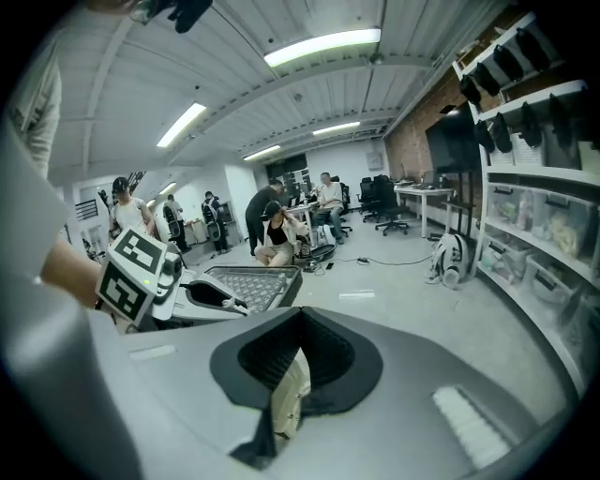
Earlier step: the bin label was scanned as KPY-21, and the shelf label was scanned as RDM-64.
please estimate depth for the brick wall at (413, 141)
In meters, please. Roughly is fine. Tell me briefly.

It's about 2.3 metres away.

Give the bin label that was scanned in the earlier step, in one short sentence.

The bin label was scanned as KPY-21.

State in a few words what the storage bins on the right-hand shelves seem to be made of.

Clear plastic

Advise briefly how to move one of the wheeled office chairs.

Roll it gently, avoiding the floor cable.

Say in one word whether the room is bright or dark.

Bright

